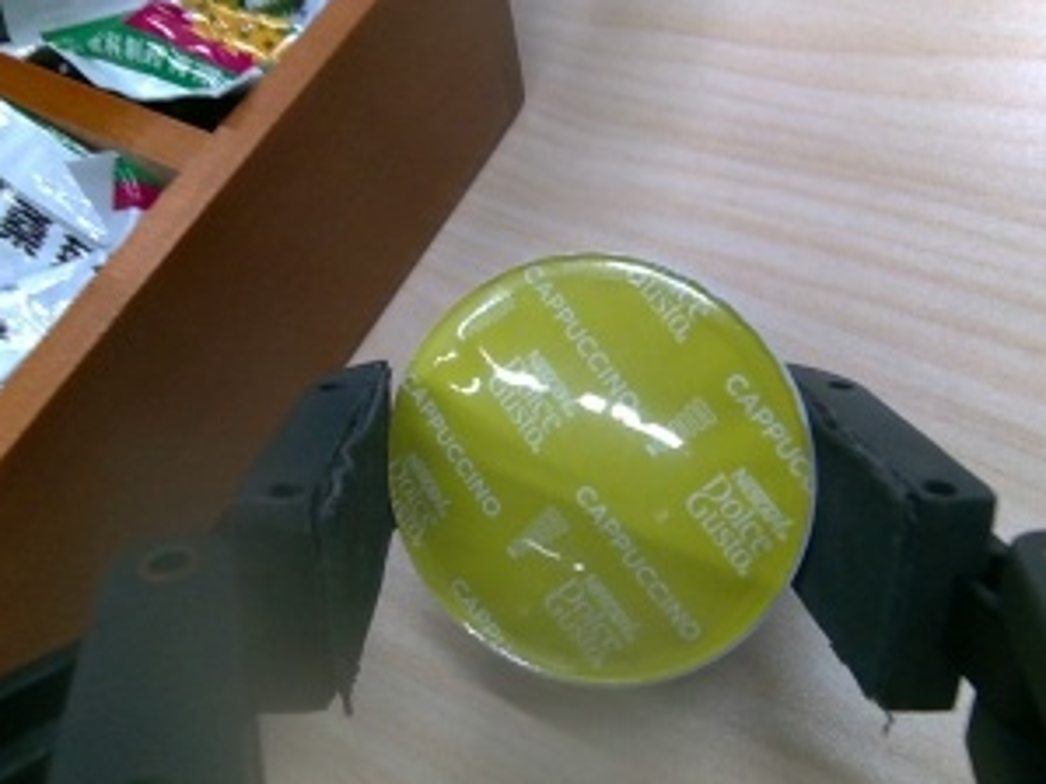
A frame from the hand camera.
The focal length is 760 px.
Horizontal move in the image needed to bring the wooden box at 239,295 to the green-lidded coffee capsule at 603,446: right.
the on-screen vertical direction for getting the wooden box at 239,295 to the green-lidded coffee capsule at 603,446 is down
